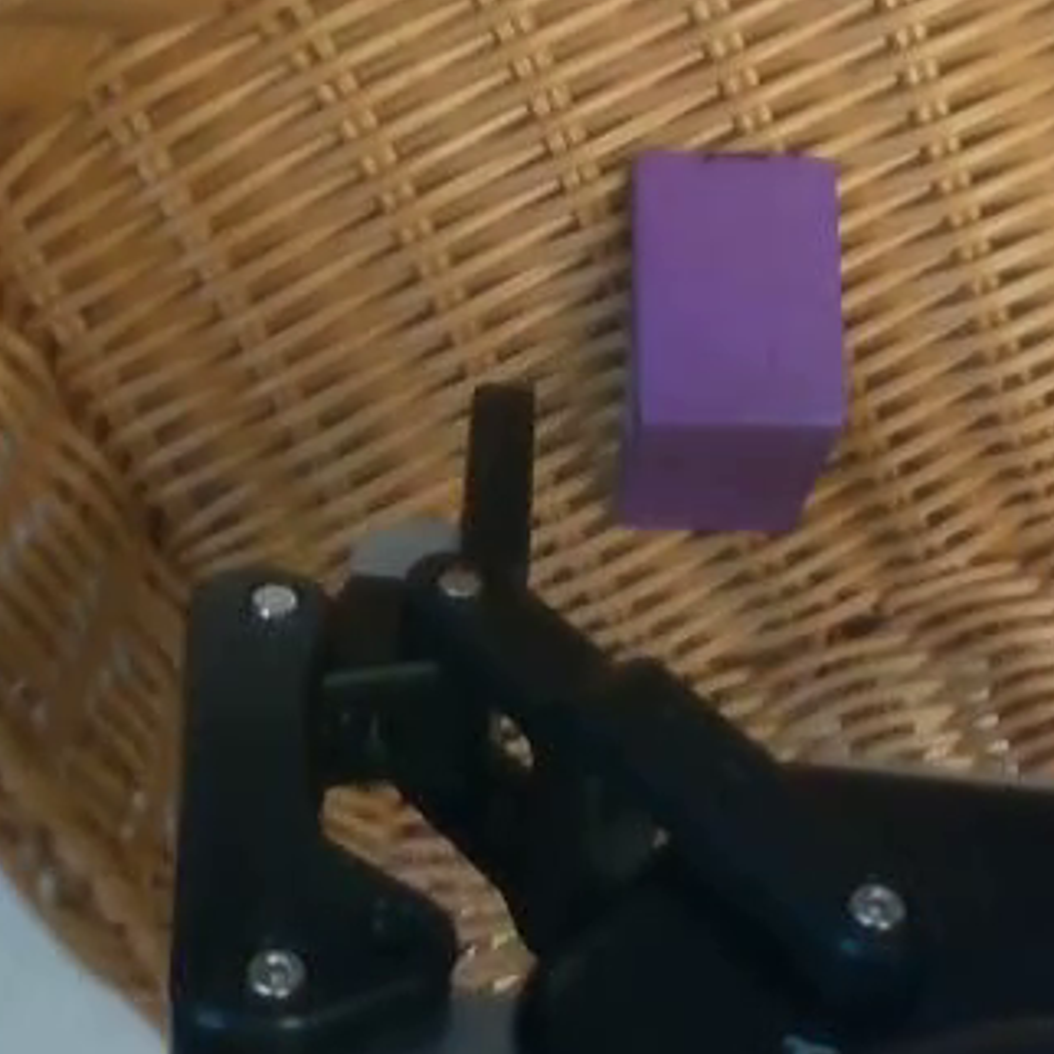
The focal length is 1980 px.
Can you estimate how wide the purple triangular block near 734,338 actually is, in metres?
=> 0.031 metres
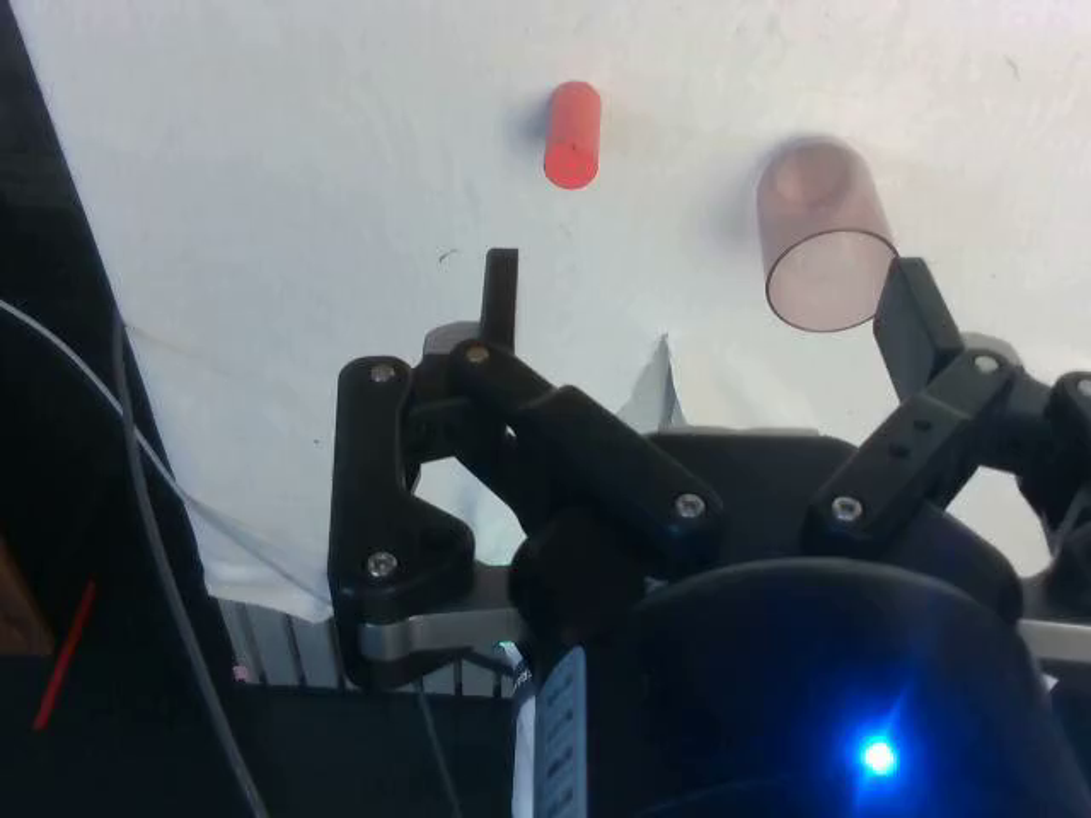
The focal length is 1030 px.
Can you estimate how wide the red cylinder near 573,137 actually is, in metres?
=> 0.027 metres
